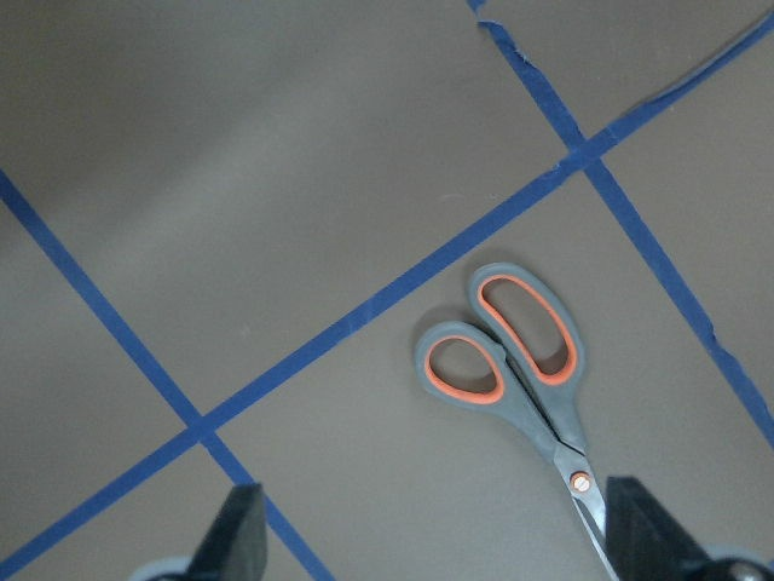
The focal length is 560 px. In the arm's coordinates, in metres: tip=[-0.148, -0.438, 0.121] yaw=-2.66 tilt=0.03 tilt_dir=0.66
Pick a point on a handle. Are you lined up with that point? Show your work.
Handle: at (554, 390)
Where the gripper would land: (421, 378)
Gap right in the picture ≈ 0.064 m
Gap up in the picture ≈ -0.004 m
Picture right, in the arm's axes = (cos(yaw), sin(yaw)) = (cos(-2.66), sin(-2.66)) = (-0.886, -0.463)
Picture up, in the arm's axes = (-sin(yaw), cos(yaw)) = (0.463, -0.886)
Move = gap right × picture right + gap up × picture up = 0.064 × (-0.886, -0.463) + (-0.004) × (0.463, -0.886) = (-0.059, -0.026) m
Target = tip + move = (-0.148, -0.438) + (-0.059, -0.026) = (-0.207, -0.464) m
Distance to move = √((-0.059)² + (-0.026)²) = 0.064 m
Lined up (within 0.02 m)? 0.064 ≥ 0.02, so no
